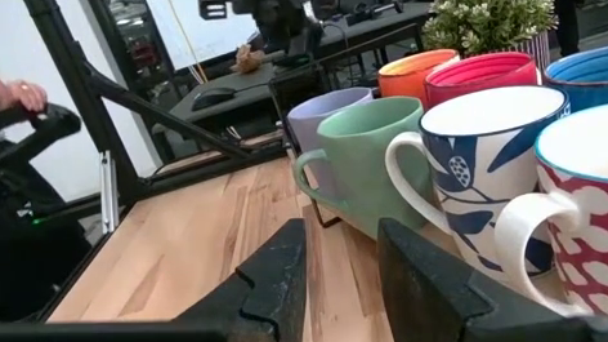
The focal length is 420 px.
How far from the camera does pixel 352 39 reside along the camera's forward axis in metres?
1.003

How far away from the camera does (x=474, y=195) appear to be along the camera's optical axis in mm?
241

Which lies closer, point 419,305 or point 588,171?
point 419,305

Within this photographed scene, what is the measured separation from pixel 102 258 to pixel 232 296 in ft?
2.013

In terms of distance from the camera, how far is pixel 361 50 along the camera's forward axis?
100.7cm

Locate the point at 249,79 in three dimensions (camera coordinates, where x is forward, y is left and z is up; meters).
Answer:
(1.323, 0.173, 0.290)

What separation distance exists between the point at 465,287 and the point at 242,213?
543mm

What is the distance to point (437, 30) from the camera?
57.1cm

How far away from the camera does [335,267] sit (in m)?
0.416

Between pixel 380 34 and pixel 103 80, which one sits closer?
pixel 103 80

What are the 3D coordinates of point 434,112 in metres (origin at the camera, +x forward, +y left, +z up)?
(0.276, -0.087, 0.038)

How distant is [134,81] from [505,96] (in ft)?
11.085

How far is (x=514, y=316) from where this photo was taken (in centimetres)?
6.0

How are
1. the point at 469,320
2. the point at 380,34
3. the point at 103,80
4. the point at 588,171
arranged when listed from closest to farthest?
the point at 469,320 → the point at 588,171 → the point at 103,80 → the point at 380,34

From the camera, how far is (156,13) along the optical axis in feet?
9.230

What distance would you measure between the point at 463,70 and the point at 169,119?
1.785 ft

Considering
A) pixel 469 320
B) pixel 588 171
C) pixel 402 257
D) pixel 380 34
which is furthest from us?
pixel 380 34

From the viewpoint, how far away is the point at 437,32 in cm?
57.1

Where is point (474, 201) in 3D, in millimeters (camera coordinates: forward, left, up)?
(243, -99, -18)

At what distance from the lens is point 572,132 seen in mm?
204

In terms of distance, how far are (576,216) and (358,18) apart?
1.008 m

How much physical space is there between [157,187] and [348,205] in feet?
1.719

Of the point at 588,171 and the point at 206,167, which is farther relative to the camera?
the point at 206,167
